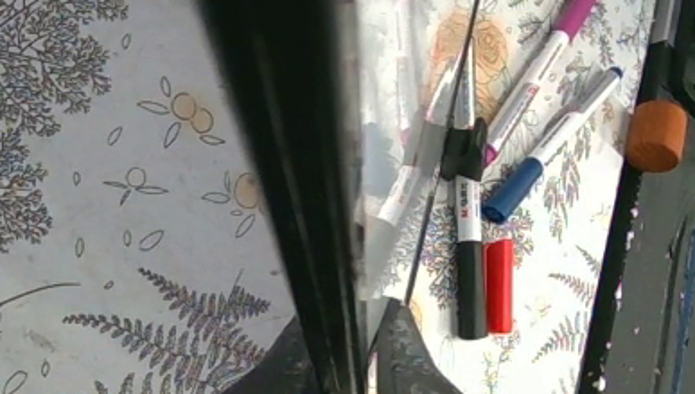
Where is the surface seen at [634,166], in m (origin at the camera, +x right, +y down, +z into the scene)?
(0.162, -0.017, 0.431)

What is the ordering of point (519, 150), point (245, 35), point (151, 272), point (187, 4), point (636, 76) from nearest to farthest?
point (245, 35) < point (151, 272) < point (187, 4) < point (519, 150) < point (636, 76)

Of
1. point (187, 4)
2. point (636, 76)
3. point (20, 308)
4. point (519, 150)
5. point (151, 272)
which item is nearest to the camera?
point (20, 308)

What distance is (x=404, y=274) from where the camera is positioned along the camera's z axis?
1.019 feet

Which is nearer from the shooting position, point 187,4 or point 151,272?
point 151,272

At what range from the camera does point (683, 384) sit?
41.9 cm

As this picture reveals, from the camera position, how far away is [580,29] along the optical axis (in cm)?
42.3

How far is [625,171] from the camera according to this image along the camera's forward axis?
0.43 m

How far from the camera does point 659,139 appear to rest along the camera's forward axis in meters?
0.41

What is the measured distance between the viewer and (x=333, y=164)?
0.200ft

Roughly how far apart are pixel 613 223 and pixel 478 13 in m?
0.14

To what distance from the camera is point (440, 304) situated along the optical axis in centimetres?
32.3

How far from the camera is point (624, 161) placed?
1.401 ft

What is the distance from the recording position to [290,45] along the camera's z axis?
5.1cm

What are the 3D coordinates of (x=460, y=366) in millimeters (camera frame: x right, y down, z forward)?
(48, 71, 324)

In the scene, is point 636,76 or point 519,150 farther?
point 636,76

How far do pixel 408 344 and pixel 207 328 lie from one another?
0.515 ft

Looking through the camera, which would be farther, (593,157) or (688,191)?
(688,191)

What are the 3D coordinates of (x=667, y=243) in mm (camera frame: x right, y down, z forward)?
(183, 27, 436)

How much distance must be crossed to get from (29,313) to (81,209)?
0.115 feet

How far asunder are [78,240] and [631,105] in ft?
1.06

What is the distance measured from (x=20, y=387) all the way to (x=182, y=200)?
0.252 feet

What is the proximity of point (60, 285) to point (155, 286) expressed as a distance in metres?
0.03
